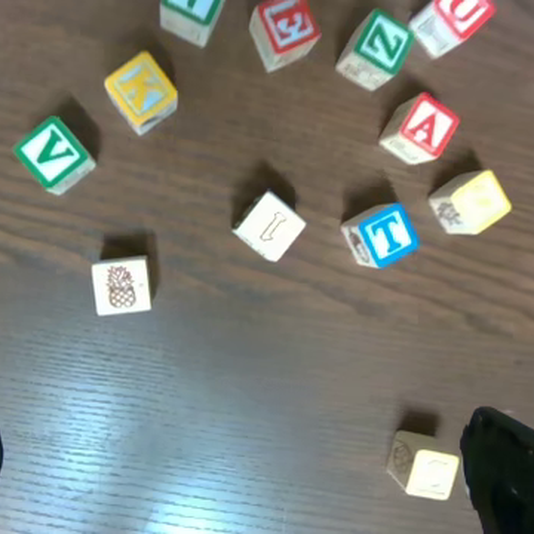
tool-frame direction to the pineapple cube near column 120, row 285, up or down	down
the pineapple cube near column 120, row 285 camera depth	11 inches
